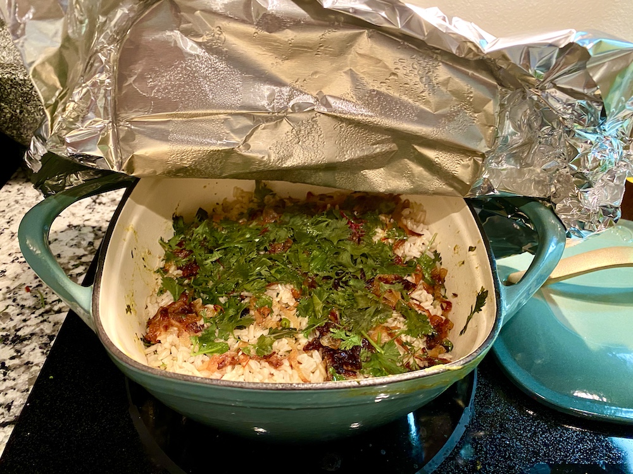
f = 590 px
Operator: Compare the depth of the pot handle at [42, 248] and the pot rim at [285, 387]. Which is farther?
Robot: the pot handle
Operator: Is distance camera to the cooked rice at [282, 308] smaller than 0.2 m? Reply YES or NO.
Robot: NO
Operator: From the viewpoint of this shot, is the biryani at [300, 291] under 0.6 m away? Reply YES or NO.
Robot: YES
